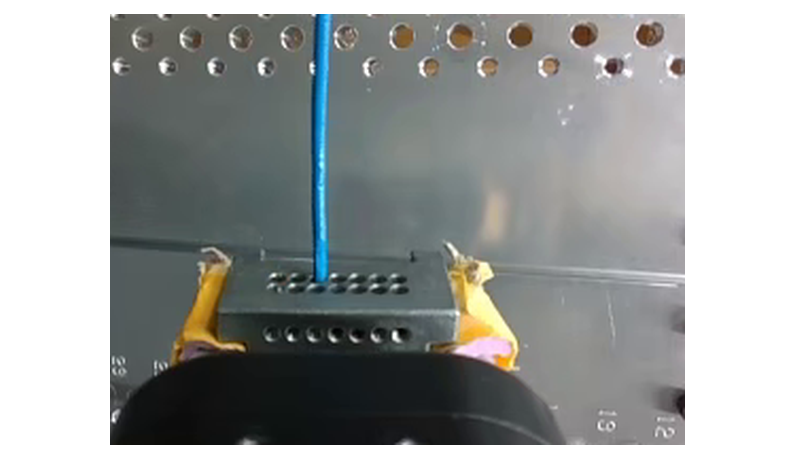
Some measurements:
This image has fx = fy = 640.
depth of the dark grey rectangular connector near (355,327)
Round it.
That's 0.11m.

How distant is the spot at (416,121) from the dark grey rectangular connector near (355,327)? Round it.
About 0.13m.

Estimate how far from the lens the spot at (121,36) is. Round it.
Around 0.25m.

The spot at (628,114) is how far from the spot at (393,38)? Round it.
Best guess: 0.08m.

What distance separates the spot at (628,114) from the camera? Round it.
It's about 0.22m away.

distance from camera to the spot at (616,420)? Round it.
Close to 0.24m.

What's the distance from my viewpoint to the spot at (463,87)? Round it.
Estimated at 0.23m.

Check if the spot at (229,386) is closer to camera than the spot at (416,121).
Yes

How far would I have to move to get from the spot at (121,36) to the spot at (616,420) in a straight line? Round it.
My estimate is 0.24m.

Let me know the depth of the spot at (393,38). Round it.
0.23m, roughly.

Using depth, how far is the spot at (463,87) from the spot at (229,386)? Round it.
~0.17m

